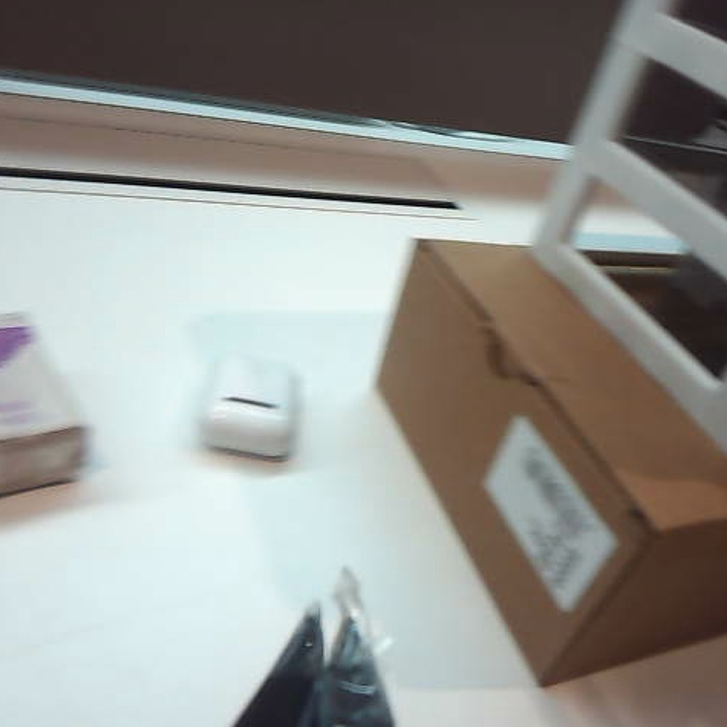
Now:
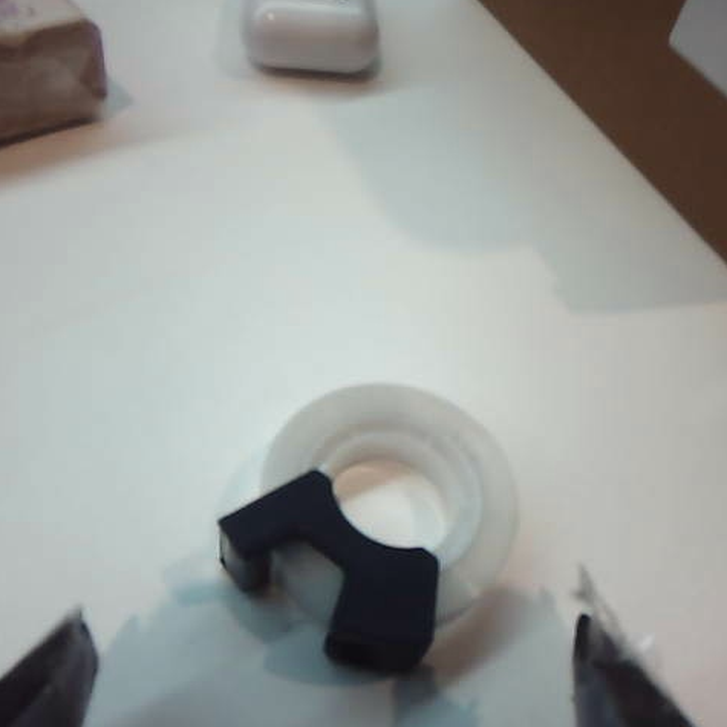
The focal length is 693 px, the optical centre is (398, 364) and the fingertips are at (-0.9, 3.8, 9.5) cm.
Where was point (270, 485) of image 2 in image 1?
out of view
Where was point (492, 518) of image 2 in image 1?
out of view
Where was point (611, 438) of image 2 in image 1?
out of view
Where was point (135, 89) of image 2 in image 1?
[110, 455]
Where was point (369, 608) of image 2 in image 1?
out of view
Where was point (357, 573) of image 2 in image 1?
out of view
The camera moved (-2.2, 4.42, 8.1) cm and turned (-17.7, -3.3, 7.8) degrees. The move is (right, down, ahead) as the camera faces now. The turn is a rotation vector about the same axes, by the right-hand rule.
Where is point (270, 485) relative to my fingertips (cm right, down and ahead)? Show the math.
Match in image 1: out of view, so can't triangulate
Depth ≈ 13.0 cm
Right of the camera = (x − centre x) × depth ÷ focal length = (270 − 398) × 13.0 ÷ 693 = -2.4 cm
Down from the camera = (y − centre y) × depth ÷ focal length = (485 − 364) × 13.0 ÷ 693 = 2.3 cm
Offset = (right, down, depth) − fingertips = (-2.4, 2.3, 13.0) − (-0.9, 3.8, 9.5) = (-1.5, -1.5, 3.5) cm
Between the fingers? no
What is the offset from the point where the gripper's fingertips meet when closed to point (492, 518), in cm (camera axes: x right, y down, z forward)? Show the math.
Match in image 1: out of view, so can't triangulate
Depth ≈ 13.7 cm
Right of the camera = (x − centre x) × depth ÷ focal length = (492 − 398) × 13.7 ÷ 693 = 1.9 cm
Down from the camera = (y − centre y) × depth ÷ focal length = (518 − 364) × 13.7 ÷ 693 = 3.0 cm
Offset = (right, down, depth) − fingertips = (1.9, 3.0, 13.7) − (-0.9, 3.8, 9.5) = (2.8, -0.8, 4.2) cm
Between the fingers? no
